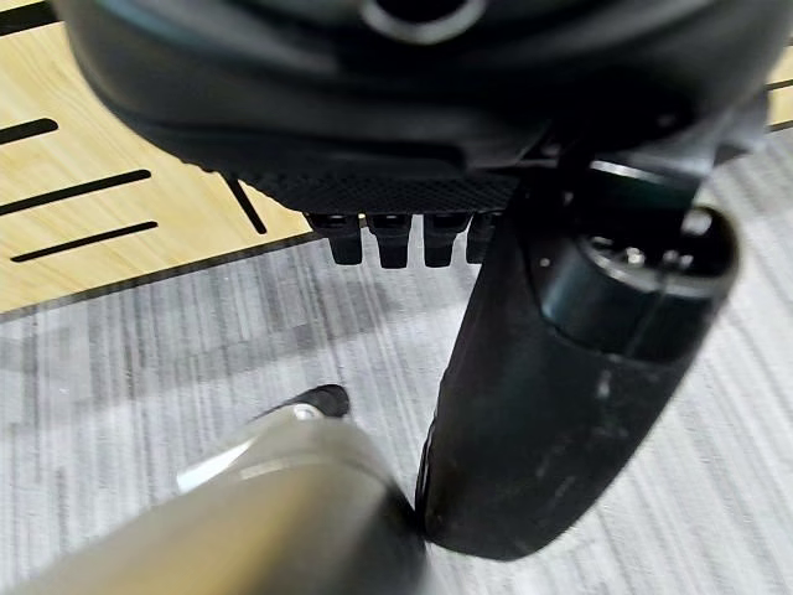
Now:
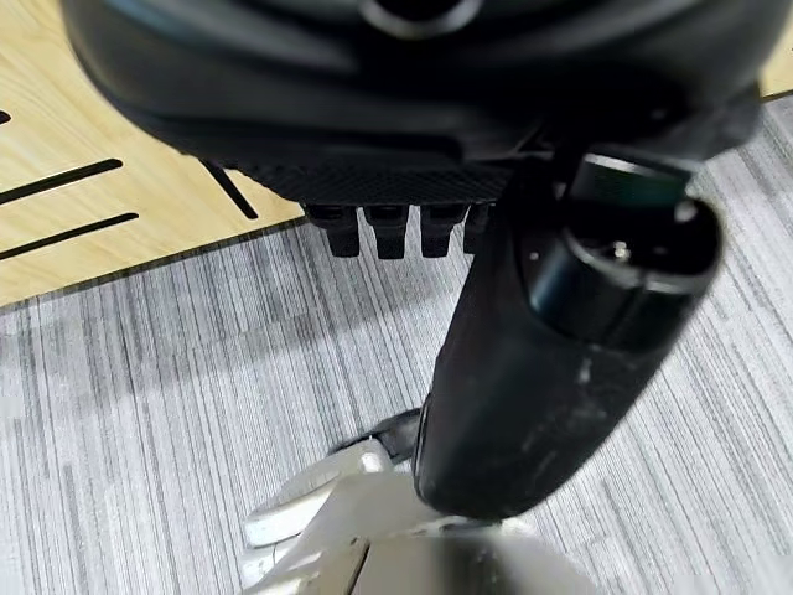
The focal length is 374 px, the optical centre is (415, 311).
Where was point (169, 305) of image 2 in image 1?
[174, 314]
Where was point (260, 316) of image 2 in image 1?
[262, 326]
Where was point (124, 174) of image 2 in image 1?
[151, 184]
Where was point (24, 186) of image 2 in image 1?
[59, 191]
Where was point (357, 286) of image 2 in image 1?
[356, 299]
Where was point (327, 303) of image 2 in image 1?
[327, 314]
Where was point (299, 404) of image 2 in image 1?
[295, 412]
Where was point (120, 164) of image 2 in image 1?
[149, 174]
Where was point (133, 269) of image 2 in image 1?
[142, 279]
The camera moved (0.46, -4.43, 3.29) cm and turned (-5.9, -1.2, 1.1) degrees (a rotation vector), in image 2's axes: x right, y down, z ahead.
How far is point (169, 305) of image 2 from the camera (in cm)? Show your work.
Match in image 1: (174, 314)
Lens distortion: small
Corrected for the turn = (174, 314) rotated by (5.9, 1.2, -1.1) degrees = (184, 280)
Shift in y = 280 - 305 = -25 px
Pixels from centre = 280 - 311 = -31 px
Depth = (focal length * move down - pixels from centre * move ahead) / shift = (374 * (-4.43) - (-31) * 3.29) / (-25) = (-1656.82 - (-101.99)) / (-25) = -1554.83 / (-25) = 62.2 cm
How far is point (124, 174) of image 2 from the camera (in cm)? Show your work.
Match in image 1: (151, 184)
Lens distortion: small
Corrected for the turn = (151, 184) rotated by (5.9, 1.2, -1.1) degrees = (149, 147)
Shift in y = 147 - 174 = -27 px
Pixels from centre = 147 - 311 = -164 px
Depth = (focal length * move down - pixels from centre * move ahead) / shift = (374 * (-4.43) - (-164) * 3.29) / (-27) = (-1656.82 - (-539.56)) / (-27) = -1117.26 / (-27) = 41.4 cm
